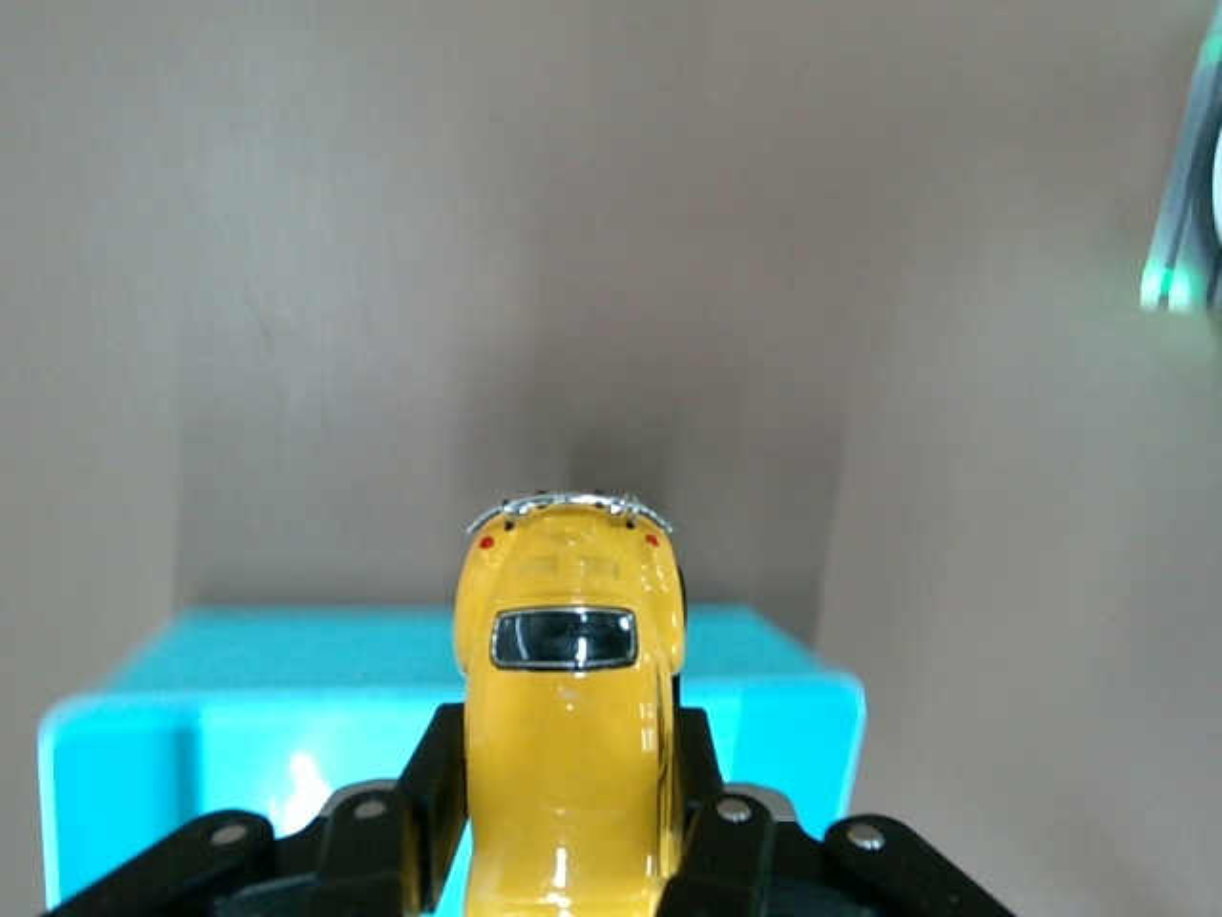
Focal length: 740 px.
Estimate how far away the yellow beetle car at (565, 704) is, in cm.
14.2
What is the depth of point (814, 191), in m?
0.379
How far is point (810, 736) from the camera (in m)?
0.355
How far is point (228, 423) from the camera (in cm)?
33.7
